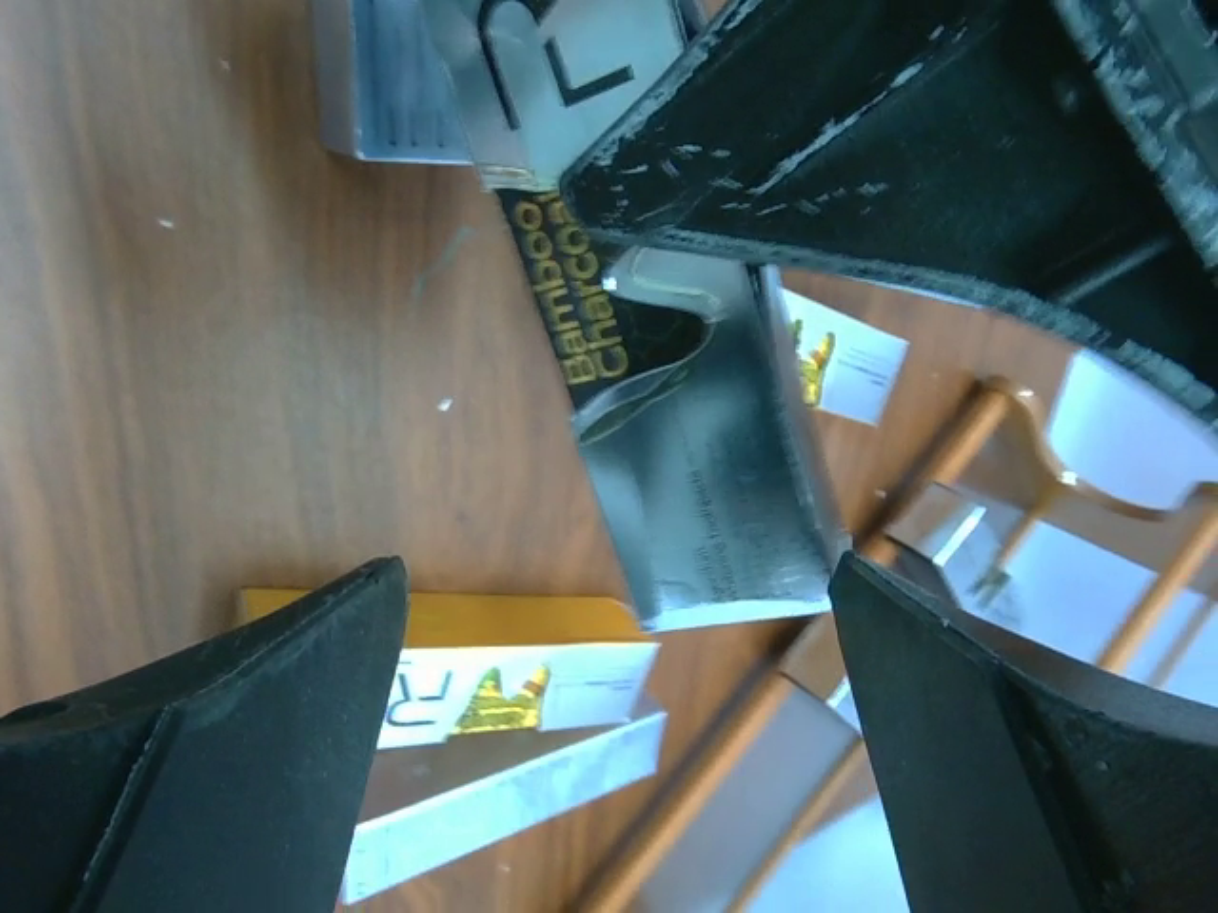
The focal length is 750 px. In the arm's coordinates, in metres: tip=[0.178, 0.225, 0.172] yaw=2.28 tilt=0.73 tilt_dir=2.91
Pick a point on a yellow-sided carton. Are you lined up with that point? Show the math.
Yellow-sided carton: pixel (476, 666)
Spot straight below the gripper: (352, 351)
Gap right in the picture ≈ 0.017 m
Gap up in the picture ≈ -0.126 m
Picture right, in the arm's axes = (cos(yaw), sin(yaw)) = (cos(2.28), sin(2.28)) = (-0.651, 0.759)
Picture up, in the arm's axes = (-sin(yaw), cos(yaw)) = (-0.759, -0.651)
Move = gap right × picture right + gap up × picture up = 0.017 × (-0.651, 0.759) + (-0.126) × (-0.759, -0.651) = (0.085, 0.095) m
Target = tip + move = (0.178, 0.225) + (0.085, 0.095) = (0.263, 0.320) m
Length of the move = √(0.085² + 0.095²) = 0.127 m
Lined up (within 0.02 m)? 0.127 ≥ 0.02, so no
